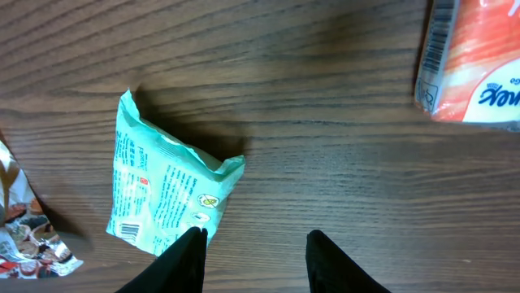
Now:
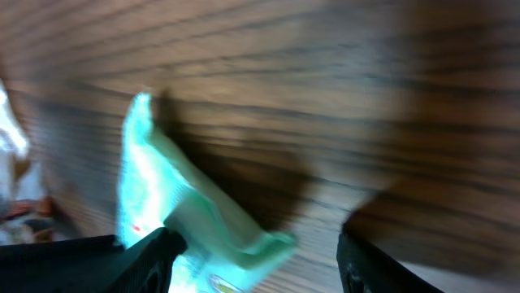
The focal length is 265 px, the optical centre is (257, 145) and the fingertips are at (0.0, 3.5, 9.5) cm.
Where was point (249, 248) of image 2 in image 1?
[216, 170]
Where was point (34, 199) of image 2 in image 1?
[24, 202]
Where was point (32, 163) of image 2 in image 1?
[19, 171]
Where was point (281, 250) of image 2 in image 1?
[237, 167]
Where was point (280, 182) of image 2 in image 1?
[229, 131]
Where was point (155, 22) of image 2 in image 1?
[124, 39]
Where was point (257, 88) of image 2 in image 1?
[202, 73]
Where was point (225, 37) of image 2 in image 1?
[176, 44]
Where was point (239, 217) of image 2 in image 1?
[207, 156]
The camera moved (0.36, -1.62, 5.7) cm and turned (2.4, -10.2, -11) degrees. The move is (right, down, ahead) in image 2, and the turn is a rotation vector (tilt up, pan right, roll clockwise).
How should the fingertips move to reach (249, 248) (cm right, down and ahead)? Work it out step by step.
Same point in image 1: (216, 170)
Lens distortion: small
With the camera's turn undone = (216, 170) rotated by (-2.4, 10.2, 11) degrees = (258, 177)
Disparity in y = 177 - 248 = -71 px
Pixels from centre = 177 - 145 = 32 px
Depth = (focal length * move down - pixels from centre * move ahead) / disparity = (265 * (-1.62) - 32 * 5.7) / (-71) = (-429.3 - 182.4) / (-71) = -611.7 / (-71) = 8.6 cm
Right of the camera = (x - centre x) * depth / focal length = (249 - 257) * 8.6 / 265 = -0.3 cm
Down from the camera = (y - centre y) * depth / focal length = (248 - 145) * 8.6 / 265 = 3.3 cm
Offset = (right, down, depth) - fingertips = (-0.3, 3.3, 8.6) - (0.0, 3.5, 9.5) = (-0.3, -0.2, -0.9) cm
Between the fingers? yes
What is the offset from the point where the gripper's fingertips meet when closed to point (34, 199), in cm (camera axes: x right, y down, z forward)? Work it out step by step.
Same point in image 1: (24, 202)
Lens distortion: small
With the camera's turn undone = (24, 202) rotated by (-2.4, 10.2, 11) degrees = (89, 170)
Disparity in x = 89 - 34 = 55 px
Pixels from centre = 89 - 257 = -168 px
Depth = (focal length * move right - pixels from centre * move ahead) / disparity = (265 * 0.36 - (-168) * 5.7) / 55 = (95.4 - (-957.6)) / 55 = 1053 / 55 = 19.1 cm
Right of the camera: about -16.3 cm
Down from the camera: about 4.0 cm
Offset = (right, down, depth) - fingertips = (-16.3, 4.0, 19.1) - (0.0, 3.5, 9.5) = (-16.3, 0.5, 9.6) cm
Between the fingers? no
